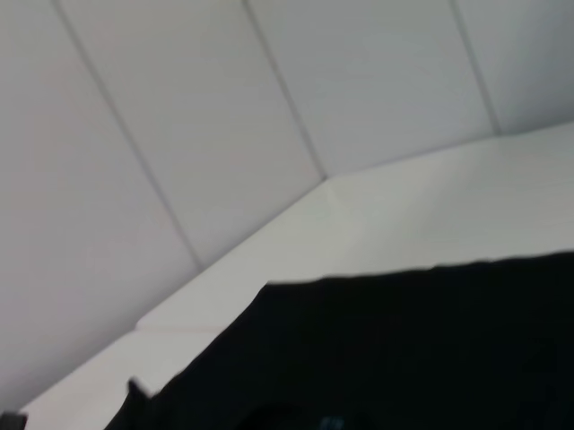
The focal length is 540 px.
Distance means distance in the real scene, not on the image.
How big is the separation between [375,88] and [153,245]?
1.700 ft

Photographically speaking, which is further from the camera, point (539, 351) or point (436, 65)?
point (436, 65)

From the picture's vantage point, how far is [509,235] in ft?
1.913

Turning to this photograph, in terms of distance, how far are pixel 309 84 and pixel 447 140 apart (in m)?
0.310

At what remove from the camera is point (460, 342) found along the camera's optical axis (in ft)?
1.428

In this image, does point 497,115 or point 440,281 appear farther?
point 497,115

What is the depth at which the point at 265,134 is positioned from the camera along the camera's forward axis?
3.718 ft

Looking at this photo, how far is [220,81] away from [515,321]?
78.9 centimetres

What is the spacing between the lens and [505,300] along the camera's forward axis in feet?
1.527

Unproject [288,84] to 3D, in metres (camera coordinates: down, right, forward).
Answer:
(-0.286, -0.009, 1.178)

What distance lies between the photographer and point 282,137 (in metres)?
1.166

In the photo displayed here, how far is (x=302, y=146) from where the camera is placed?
1.208 meters

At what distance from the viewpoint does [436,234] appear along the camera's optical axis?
67.6 cm

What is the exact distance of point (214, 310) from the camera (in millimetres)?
761

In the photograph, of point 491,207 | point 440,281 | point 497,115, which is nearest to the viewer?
point 440,281

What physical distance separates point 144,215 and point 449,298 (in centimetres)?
58.3

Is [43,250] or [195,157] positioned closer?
[43,250]

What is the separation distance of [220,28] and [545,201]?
0.717 metres

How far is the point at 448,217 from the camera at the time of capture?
2.343ft

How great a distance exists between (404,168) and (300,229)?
0.247 metres

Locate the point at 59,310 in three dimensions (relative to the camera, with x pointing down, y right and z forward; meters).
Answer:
(0.141, -0.348, 0.819)

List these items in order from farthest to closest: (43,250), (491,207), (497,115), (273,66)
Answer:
(273,66)
(497,115)
(43,250)
(491,207)

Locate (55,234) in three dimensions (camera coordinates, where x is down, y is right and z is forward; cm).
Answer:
(2.7, -35.7, 82.3)
